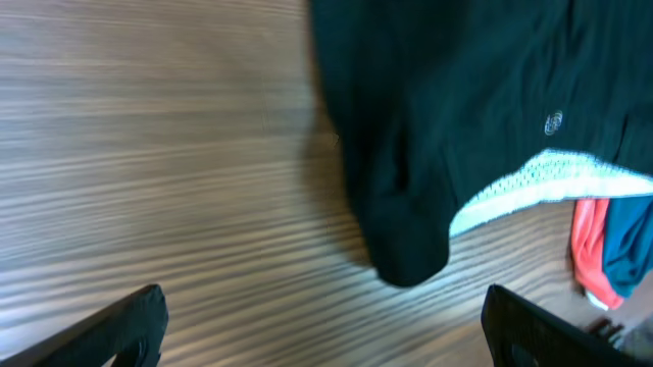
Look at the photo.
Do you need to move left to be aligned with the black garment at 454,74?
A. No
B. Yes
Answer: A
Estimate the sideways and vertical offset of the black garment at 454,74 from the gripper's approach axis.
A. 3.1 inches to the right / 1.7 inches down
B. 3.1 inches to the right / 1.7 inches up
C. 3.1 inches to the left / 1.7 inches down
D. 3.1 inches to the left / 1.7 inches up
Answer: B
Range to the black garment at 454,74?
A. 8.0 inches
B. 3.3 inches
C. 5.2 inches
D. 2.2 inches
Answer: A
